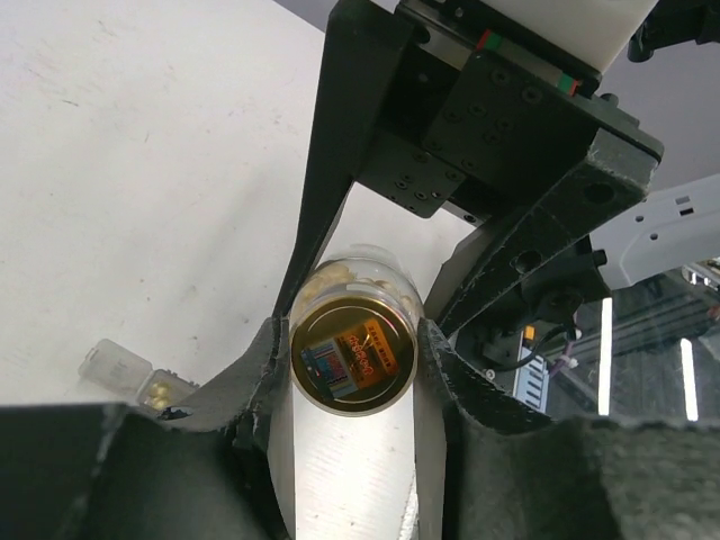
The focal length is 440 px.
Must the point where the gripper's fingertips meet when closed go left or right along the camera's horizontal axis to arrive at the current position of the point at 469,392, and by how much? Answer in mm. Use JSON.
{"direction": "right", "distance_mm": 21}

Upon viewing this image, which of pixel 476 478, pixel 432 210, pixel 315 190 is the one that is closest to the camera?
pixel 476 478

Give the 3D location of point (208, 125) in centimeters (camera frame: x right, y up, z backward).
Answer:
(-15.1, 14.8, -43.7)

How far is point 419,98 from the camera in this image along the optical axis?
0.497 ft

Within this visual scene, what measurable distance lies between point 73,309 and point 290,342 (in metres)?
0.283

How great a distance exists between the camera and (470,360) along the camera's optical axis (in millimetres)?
436

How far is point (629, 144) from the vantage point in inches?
4.71

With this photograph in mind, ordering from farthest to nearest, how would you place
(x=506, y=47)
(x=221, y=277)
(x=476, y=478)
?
(x=221, y=277)
(x=506, y=47)
(x=476, y=478)

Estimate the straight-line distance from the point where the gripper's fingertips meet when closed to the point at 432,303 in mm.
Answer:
46

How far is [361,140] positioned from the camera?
5.45 inches

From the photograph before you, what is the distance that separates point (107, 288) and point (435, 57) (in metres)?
0.309

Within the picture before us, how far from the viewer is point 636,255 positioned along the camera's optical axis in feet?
1.084

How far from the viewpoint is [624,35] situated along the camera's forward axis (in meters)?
0.112

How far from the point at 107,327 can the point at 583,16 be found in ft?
1.125

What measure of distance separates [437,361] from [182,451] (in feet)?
0.215

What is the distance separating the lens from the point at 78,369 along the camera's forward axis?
306 mm

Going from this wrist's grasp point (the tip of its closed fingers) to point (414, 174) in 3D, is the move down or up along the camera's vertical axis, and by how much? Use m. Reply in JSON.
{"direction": "up", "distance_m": 0.059}

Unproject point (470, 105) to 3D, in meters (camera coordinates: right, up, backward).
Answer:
(0.034, 0.052, -0.134)

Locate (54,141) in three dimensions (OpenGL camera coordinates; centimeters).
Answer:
(-25.9, 11.3, -36.9)

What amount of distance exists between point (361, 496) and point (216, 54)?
1.526 feet

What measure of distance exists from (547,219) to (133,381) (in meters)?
0.295

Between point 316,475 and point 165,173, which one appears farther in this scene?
point 165,173

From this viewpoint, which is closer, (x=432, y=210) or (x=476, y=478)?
(x=476, y=478)

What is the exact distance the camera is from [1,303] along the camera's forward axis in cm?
30.6

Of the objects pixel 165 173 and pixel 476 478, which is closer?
pixel 476 478

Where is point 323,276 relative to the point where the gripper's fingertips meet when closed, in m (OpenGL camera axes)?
(-0.013, 0.017, -0.002)

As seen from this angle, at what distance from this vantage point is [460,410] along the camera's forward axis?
0.241ft
